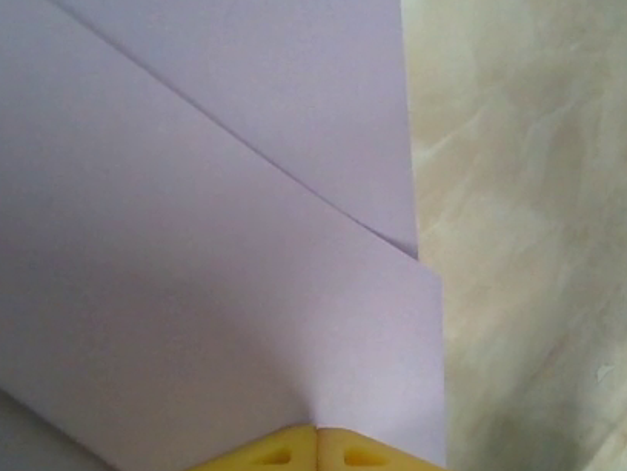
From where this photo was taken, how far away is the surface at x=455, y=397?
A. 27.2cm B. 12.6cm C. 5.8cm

B

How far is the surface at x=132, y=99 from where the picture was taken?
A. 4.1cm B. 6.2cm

B

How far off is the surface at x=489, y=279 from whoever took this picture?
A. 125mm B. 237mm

A

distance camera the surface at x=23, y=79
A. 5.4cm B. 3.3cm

A

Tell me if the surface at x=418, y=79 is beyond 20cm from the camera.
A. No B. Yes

A

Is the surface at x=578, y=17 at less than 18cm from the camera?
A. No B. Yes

B

